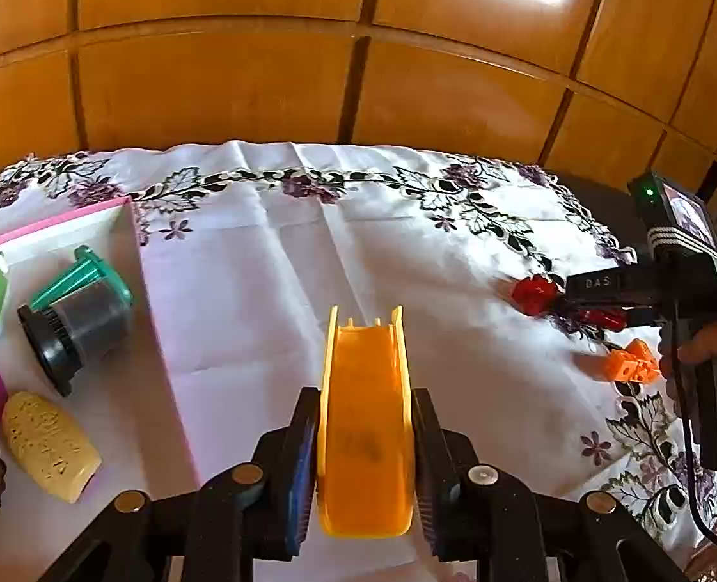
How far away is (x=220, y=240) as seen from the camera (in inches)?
12.17

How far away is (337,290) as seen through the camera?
29.5 centimetres

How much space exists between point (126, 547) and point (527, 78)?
0.697 meters

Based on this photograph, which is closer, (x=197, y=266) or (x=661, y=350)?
(x=661, y=350)

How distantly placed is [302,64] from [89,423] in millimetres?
466

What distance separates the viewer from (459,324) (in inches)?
11.64

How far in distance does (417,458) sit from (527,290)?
27.1 cm

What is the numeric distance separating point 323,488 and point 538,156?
724 millimetres

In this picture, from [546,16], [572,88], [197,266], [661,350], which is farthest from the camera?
[572,88]

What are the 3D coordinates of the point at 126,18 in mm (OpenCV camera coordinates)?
(-280, -330, 327)

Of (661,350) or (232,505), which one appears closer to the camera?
(232,505)

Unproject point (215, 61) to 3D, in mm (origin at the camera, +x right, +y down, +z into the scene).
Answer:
(-180, -288, 409)

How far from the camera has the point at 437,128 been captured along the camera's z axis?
56.6 centimetres

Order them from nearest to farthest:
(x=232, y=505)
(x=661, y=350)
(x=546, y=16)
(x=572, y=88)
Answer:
1. (x=232, y=505)
2. (x=661, y=350)
3. (x=546, y=16)
4. (x=572, y=88)

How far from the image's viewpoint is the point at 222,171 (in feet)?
1.280

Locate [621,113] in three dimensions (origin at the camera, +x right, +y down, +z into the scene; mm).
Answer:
(538, -367, 614)

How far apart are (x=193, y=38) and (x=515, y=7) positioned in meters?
0.453

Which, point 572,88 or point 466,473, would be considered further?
point 572,88

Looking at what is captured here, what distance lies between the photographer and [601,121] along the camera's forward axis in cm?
62.0

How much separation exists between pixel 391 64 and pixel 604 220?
0.389 metres

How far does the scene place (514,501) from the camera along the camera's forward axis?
63mm

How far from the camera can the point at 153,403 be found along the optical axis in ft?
0.640

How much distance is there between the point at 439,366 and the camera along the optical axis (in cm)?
26.2
